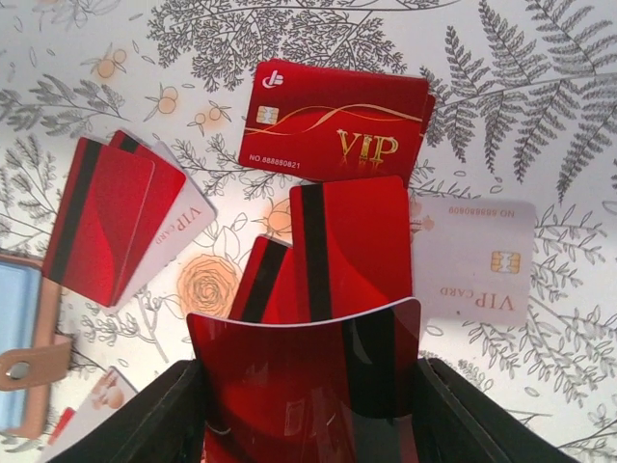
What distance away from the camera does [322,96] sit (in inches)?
7.92

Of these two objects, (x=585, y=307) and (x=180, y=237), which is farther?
(x=180, y=237)

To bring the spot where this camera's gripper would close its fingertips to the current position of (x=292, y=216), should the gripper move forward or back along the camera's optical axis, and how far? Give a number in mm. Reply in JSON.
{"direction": "forward", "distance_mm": 107}

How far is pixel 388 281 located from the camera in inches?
7.51

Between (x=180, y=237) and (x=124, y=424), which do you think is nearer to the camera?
(x=124, y=424)

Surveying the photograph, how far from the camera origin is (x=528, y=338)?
17.7cm

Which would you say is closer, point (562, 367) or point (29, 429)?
point (562, 367)

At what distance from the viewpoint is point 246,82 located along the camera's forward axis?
0.700 ft

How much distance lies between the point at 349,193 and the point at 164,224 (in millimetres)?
101

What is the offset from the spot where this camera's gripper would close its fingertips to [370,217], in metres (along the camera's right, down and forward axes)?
(0.028, -0.041, 0.098)

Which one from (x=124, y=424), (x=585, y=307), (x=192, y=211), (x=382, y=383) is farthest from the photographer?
(x=192, y=211)

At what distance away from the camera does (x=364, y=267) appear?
19.3 cm

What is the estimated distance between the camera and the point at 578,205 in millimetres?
173

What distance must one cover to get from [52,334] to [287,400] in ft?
0.700

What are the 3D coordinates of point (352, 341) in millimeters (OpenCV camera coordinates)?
(9, 23, 87)

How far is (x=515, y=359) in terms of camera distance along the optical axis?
0.178 meters

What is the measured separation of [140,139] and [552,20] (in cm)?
20.9

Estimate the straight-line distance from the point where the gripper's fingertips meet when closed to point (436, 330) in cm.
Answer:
10.8

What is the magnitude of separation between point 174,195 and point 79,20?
0.125 metres

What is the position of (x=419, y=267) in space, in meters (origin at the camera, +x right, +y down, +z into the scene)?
(0.051, 0.016, 0.189)

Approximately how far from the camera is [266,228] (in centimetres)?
20.9

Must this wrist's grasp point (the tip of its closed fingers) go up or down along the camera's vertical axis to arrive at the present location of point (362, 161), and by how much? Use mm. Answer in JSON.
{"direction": "up", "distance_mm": 68}

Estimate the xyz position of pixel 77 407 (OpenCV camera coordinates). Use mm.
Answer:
(-135, 102, 237)

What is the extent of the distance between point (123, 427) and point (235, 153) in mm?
169

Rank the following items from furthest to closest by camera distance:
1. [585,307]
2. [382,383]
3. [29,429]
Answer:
[29,429]
[585,307]
[382,383]

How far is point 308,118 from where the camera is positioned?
20.2 centimetres

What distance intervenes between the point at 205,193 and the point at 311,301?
0.261 ft
